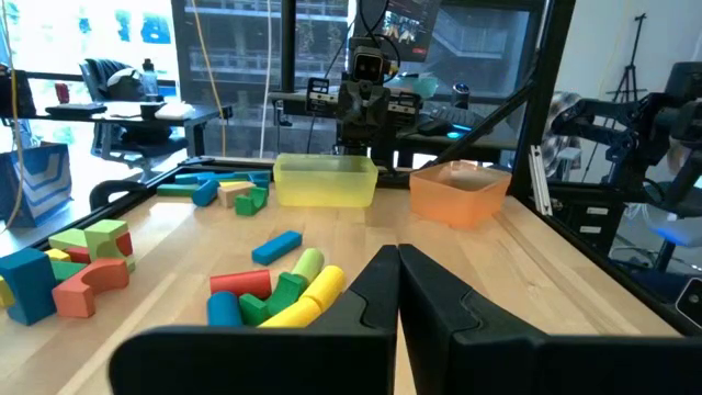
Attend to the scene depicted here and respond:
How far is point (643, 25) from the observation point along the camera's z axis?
324.4 centimetres

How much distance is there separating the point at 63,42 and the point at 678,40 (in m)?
5.488

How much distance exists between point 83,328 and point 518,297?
0.444 meters

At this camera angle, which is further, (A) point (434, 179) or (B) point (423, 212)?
(A) point (434, 179)

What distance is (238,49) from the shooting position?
10.358ft

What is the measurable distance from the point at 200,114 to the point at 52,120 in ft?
2.369

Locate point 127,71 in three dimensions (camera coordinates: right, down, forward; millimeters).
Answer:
(-1662, -949, 2581)

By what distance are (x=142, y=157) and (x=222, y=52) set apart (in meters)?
1.180

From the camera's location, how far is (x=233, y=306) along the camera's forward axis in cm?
32.6

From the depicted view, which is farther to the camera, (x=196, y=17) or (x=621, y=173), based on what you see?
(x=196, y=17)

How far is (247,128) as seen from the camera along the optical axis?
3.354m

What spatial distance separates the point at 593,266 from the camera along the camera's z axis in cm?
49.0

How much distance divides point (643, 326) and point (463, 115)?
930 millimetres

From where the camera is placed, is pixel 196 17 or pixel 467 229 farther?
pixel 196 17

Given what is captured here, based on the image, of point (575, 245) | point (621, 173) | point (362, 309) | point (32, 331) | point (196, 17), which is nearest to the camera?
point (362, 309)

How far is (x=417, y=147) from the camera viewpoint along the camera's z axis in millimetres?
1014

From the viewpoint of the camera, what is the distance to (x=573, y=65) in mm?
3344

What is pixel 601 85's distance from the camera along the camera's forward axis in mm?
3409

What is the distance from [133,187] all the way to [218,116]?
6.181ft

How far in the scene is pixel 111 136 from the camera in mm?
2616

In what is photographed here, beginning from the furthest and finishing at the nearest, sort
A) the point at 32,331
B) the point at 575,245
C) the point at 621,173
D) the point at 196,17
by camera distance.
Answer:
the point at 196,17 > the point at 621,173 > the point at 575,245 > the point at 32,331

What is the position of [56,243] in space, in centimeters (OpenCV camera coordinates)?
(-34.8, 4.9, 41.1)

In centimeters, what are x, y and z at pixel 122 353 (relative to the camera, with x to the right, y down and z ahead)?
(-2.4, 1.5, 3.6)
